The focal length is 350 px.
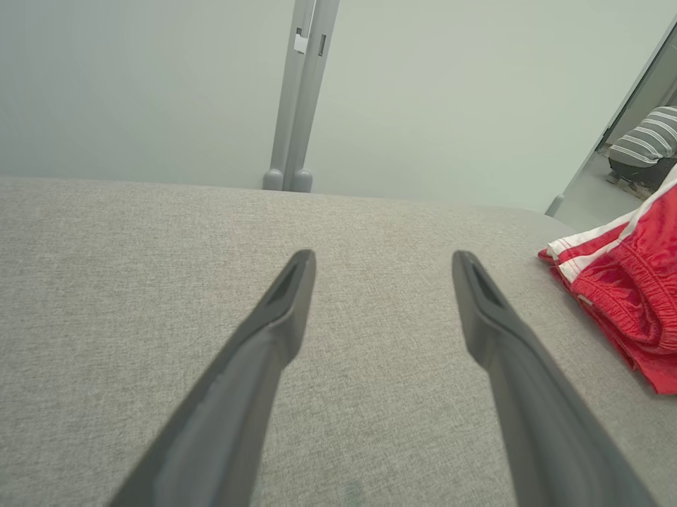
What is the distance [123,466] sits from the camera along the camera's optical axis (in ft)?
0.484

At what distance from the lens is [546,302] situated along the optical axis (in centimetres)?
31.7

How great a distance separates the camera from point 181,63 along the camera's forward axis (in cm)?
52.3

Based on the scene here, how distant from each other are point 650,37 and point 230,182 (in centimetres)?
113.6

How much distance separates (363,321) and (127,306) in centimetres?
14.2

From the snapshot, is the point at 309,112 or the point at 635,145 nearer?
the point at 309,112

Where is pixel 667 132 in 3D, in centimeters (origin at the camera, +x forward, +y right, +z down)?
(214.4, 234.4, -86.9)

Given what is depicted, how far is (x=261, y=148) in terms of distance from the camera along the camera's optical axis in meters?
0.651

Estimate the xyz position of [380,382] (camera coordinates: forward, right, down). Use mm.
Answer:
(205, 25, 77)

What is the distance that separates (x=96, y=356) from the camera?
0.180 metres

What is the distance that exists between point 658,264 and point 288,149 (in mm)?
590

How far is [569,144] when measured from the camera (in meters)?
0.946

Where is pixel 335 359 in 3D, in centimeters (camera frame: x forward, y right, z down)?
(21.0, -0.1, 6.4)

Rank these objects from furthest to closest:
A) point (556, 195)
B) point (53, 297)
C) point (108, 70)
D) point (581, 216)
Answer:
point (581, 216)
point (556, 195)
point (108, 70)
point (53, 297)

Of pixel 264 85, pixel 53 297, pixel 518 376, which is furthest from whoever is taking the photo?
pixel 264 85

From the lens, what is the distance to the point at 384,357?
0.219 metres

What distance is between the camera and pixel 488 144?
840 mm

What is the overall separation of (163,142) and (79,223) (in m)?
0.384

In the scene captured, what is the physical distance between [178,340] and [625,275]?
14.59 inches

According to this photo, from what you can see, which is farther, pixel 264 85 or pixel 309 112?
pixel 309 112

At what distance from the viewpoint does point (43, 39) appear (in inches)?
17.85

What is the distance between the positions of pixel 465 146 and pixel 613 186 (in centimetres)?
260.0

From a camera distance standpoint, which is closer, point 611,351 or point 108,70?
point 611,351
